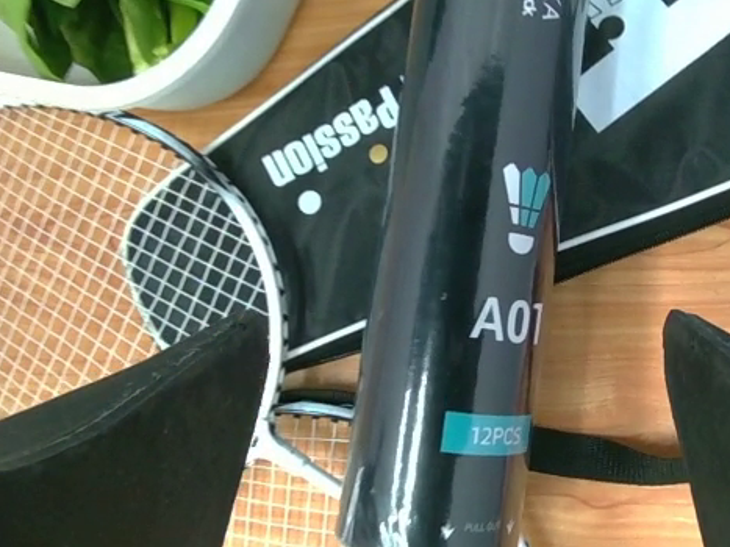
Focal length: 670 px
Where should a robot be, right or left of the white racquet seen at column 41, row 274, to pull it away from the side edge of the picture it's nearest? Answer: right
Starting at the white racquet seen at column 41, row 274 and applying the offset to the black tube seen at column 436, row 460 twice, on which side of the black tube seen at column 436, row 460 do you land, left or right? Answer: right
